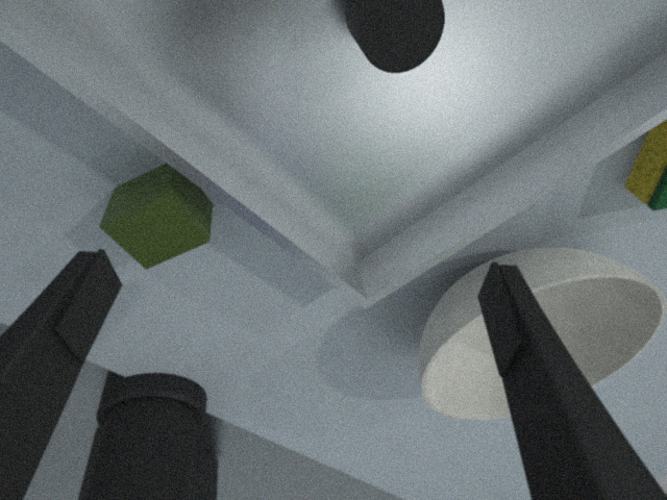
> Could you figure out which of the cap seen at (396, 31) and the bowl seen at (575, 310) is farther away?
The more distant is the bowl.
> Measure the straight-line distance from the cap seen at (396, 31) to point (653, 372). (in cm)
Straight line: 55.9 cm.
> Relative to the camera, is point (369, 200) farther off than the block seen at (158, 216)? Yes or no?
Yes
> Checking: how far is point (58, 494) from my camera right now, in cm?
Its depth is about 215.2 cm.
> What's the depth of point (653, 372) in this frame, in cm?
Approximately 51.6 cm.
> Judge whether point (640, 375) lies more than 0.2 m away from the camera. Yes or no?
Yes
